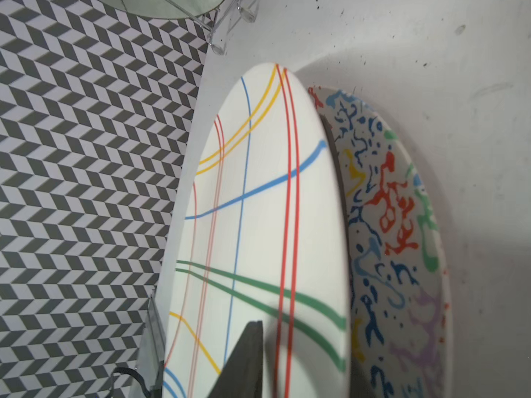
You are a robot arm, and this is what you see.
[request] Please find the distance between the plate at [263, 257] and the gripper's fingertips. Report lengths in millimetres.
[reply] 29mm.
